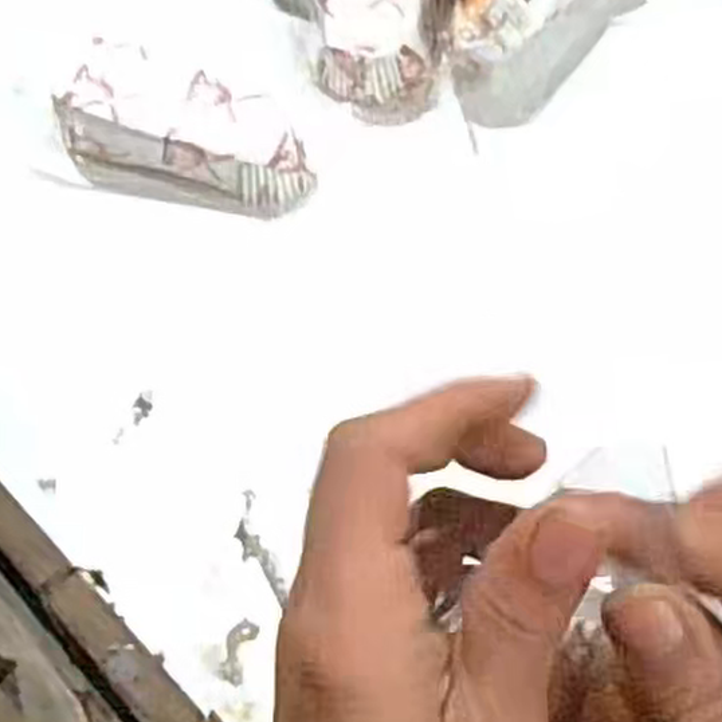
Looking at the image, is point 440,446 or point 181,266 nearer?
point 440,446

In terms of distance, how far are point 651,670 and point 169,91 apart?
0.440m

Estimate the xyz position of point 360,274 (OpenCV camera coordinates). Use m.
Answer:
(0.000, -0.047, 0.555)

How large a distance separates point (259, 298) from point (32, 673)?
23.0 centimetres

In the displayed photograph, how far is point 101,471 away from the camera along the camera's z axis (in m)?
0.492

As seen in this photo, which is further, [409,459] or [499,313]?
[499,313]

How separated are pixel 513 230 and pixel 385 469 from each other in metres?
0.373

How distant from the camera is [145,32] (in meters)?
0.572

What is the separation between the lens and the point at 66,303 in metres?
0.544

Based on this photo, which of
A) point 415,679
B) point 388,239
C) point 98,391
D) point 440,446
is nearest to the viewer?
point 415,679

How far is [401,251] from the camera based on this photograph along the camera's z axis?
563 mm

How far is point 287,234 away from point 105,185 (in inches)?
4.26

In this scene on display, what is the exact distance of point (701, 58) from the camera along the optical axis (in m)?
0.614

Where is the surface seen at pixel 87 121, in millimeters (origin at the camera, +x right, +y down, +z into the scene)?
(-148, -130, 554)

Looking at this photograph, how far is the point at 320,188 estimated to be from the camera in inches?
22.44

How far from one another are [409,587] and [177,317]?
1.147 ft

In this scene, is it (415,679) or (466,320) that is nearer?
(415,679)

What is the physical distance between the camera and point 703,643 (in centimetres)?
19.5

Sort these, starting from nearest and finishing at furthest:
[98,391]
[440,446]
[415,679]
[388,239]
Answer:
[415,679] < [440,446] < [98,391] < [388,239]

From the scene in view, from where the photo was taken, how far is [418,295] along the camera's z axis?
0.551 m

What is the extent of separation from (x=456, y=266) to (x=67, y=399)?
21.9 cm

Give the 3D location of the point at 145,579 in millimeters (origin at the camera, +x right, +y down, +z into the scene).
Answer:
(-101, 102, 470)

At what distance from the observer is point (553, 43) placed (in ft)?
1.890
